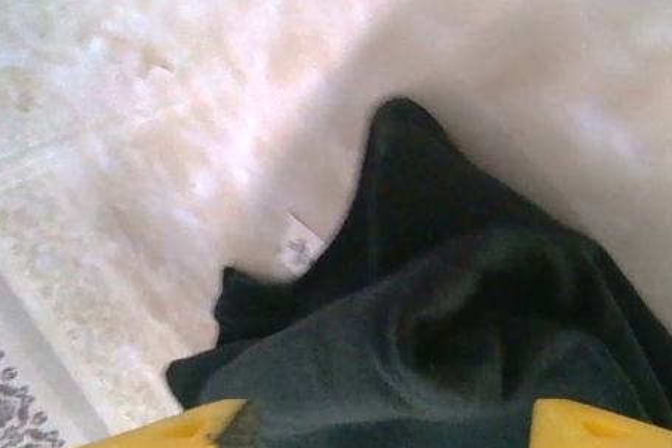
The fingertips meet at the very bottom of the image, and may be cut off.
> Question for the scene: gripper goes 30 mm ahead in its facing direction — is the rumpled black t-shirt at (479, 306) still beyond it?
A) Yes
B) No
A)
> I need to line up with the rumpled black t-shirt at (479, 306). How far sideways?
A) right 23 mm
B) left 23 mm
A)
